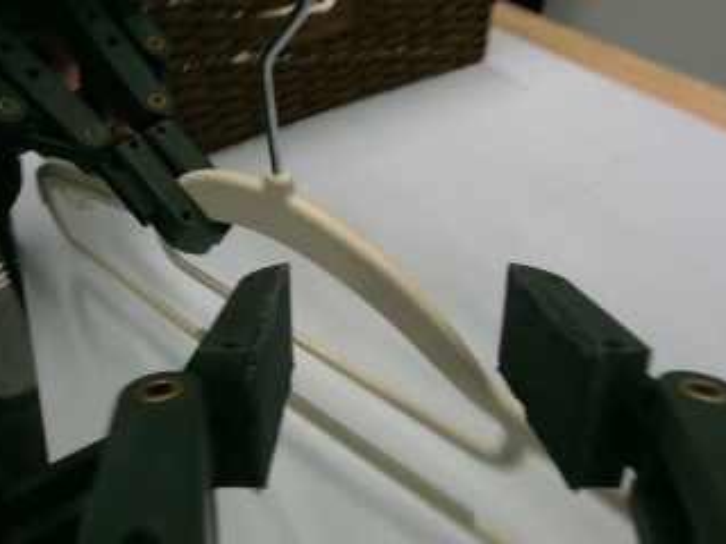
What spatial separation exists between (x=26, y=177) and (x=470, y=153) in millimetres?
356

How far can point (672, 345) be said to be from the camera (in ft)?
0.835

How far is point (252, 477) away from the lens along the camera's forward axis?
75mm

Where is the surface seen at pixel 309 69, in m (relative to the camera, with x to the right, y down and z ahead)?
(-0.043, -0.163, 0.393)

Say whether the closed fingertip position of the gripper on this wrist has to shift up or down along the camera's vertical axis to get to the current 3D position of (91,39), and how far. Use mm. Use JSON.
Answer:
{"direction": "up", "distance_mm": 87}

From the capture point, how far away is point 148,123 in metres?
0.172

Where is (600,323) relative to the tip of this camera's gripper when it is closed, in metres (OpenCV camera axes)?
(0.031, 0.000, -0.033)

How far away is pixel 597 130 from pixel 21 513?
42.6cm

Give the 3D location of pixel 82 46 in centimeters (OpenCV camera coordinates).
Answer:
(-9.7, -7.9, 16.8)

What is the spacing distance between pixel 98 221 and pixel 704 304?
38.9 cm

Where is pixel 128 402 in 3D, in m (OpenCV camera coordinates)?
(-0.031, 0.017, 0.065)

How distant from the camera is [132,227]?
0.341 metres

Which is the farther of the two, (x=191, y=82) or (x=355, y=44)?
(x=355, y=44)

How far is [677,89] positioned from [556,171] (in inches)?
8.11

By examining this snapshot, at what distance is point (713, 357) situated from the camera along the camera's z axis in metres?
0.249

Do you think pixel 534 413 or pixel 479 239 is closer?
pixel 534 413

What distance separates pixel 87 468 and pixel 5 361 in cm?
120.3

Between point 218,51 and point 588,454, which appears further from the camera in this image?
point 218,51

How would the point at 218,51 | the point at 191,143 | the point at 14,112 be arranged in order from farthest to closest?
the point at 218,51 → the point at 191,143 → the point at 14,112

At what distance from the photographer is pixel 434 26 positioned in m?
0.427

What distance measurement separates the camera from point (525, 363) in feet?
0.304

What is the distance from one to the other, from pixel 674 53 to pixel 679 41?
0.029m

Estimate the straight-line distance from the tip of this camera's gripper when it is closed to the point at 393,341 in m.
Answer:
0.156

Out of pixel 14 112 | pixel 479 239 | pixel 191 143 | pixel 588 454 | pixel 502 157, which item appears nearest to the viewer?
pixel 588 454

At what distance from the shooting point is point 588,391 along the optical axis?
0.073 meters

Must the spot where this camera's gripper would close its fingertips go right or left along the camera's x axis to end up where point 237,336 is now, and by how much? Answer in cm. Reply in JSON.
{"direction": "left", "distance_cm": 2.7}

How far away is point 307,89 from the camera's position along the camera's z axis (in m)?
0.403
